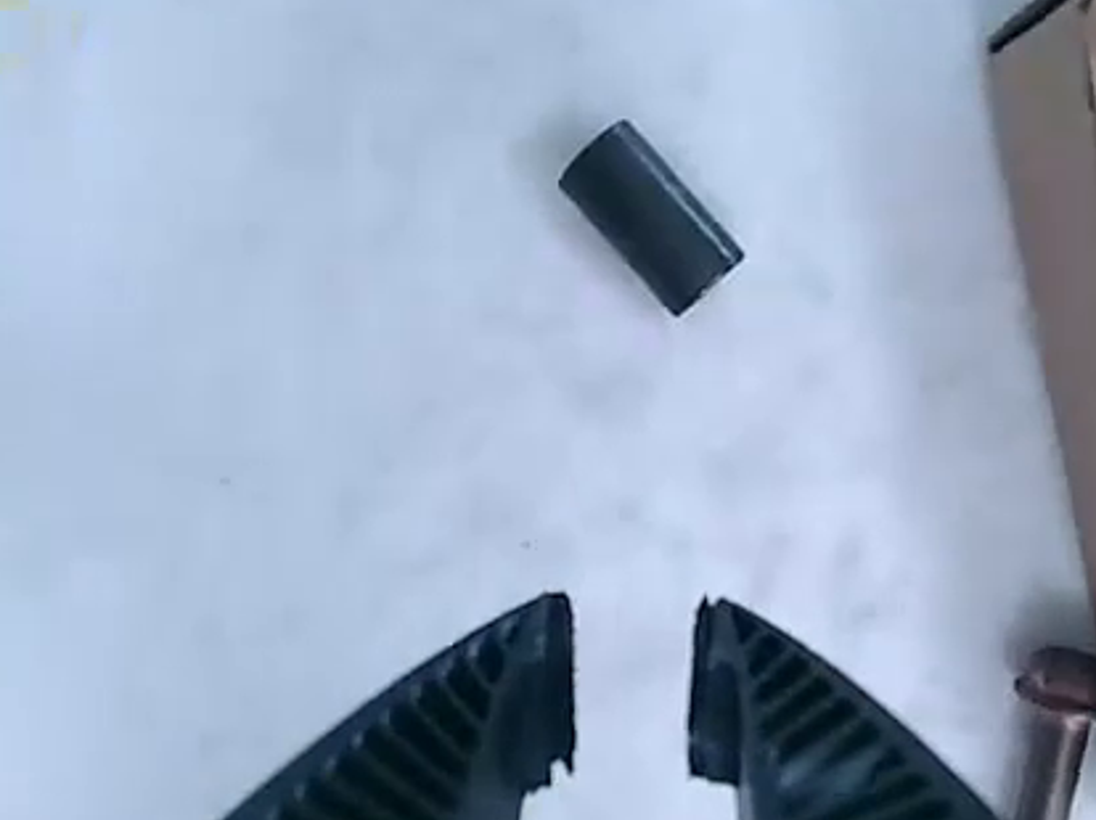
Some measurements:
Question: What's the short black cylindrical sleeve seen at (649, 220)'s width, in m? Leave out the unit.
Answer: 0.017

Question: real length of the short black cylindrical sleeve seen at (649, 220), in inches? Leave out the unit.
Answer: 1.4

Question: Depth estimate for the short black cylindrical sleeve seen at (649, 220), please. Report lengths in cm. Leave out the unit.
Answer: 22.1

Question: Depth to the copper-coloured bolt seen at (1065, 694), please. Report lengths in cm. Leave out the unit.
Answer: 23.2

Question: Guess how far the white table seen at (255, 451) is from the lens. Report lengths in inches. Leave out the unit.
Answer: 9.2

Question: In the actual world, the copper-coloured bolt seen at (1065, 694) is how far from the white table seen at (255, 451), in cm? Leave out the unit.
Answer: 16.4

